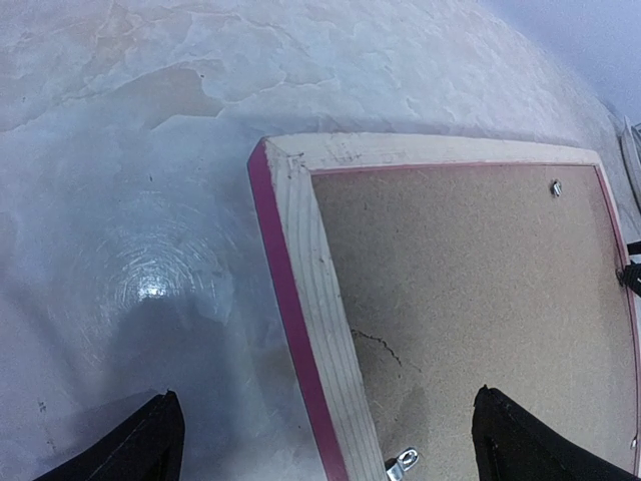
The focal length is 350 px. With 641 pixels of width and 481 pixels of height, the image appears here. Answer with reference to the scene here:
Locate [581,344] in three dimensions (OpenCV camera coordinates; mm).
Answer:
(173, 69, 185)

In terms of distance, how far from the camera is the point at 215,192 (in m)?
0.121

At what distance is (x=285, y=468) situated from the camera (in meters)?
0.107

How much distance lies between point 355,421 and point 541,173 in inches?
7.63

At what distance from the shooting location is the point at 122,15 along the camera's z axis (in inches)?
4.65

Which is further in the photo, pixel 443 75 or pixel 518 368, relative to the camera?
pixel 443 75

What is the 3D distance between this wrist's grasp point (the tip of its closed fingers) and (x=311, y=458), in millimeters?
33

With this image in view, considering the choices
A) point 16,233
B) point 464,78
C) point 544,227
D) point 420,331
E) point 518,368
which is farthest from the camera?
point 464,78

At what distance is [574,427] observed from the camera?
170 millimetres

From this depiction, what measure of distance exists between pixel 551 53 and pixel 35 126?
0.498 metres

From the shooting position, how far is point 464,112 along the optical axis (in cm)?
19.8

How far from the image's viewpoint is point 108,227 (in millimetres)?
102

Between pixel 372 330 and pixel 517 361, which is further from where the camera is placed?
pixel 517 361

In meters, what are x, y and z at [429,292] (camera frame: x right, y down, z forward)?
(0.043, 0.020, 0.135)

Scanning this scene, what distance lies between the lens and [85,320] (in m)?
0.092

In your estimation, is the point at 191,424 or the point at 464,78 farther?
the point at 464,78

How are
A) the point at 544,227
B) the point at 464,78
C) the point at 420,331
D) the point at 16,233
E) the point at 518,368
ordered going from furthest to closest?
the point at 464,78 → the point at 544,227 → the point at 518,368 → the point at 420,331 → the point at 16,233

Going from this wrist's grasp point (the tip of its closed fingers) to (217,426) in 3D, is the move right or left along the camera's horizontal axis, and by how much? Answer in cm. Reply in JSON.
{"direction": "left", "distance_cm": 3.5}

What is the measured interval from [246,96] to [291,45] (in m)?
0.042

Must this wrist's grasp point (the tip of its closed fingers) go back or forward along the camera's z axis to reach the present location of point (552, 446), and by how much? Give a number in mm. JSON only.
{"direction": "back", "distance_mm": 37}

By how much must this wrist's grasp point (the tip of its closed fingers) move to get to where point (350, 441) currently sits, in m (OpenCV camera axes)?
(0.008, 0.013, 0.005)

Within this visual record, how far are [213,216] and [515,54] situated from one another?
316mm

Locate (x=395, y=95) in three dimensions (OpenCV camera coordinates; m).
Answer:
(0.039, -0.076, 0.173)

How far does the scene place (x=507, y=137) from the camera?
21.5 centimetres

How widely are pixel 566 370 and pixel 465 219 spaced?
0.124 metres

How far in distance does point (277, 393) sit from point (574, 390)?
193 millimetres

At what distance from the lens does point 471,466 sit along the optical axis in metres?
0.129
